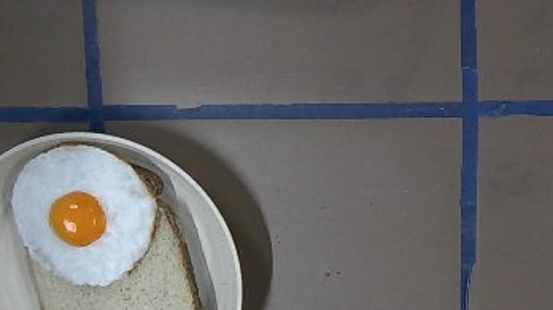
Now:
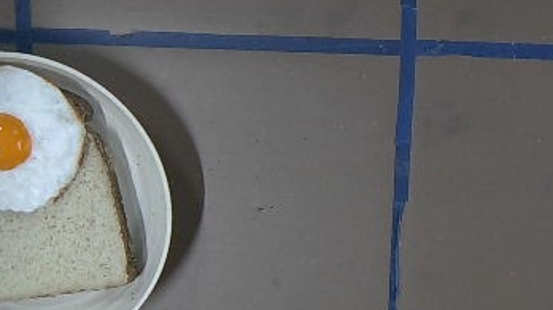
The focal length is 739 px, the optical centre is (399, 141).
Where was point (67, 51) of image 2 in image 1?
[137, 128]
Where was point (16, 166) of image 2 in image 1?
[92, 241]
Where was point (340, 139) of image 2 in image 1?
[405, 203]
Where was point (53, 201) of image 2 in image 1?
[127, 274]
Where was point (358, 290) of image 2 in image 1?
out of view
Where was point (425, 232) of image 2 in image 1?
[494, 295]
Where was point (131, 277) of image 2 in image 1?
out of view
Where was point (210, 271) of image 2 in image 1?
out of view
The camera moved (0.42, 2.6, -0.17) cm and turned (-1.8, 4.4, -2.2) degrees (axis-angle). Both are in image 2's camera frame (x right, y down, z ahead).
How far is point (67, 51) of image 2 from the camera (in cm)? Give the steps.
In image 1: (137, 128)
Lens distortion: small
With the camera's turn undone = (137, 128) rotated by (1.8, -4.4, 2.2) degrees = (72, 92)
Shift in y = 92 - 51 = 41 px
Pixels from centre = 92 - 141 = -49 px
Depth = (focal length * move down - pixels from centre * move ahead) / shift = (739 * 2.6 - (-49) * (-0.17)) / 41 = (1921.4 - 8.33) / 41 = 1913.07 / 41 = 46.7 cm
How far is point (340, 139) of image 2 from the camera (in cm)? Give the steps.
In image 1: (405, 203)
Lens distortion: small
With the camera's turn undone = (405, 203) rotated by (1.8, -4.4, 2.2) degrees = (346, 179)
Shift in y = 179 - 139 = 40 px
Pixels from centre = 179 - 141 = 38 px
Depth = (focal length * move down - pixels from centre * move ahead) / shift = (739 * 2.6 - 38 * (-0.17)) / 40 = (1921.4 - (-6.46)) / 40 = 1927.86 / 40 = 48.2 cm
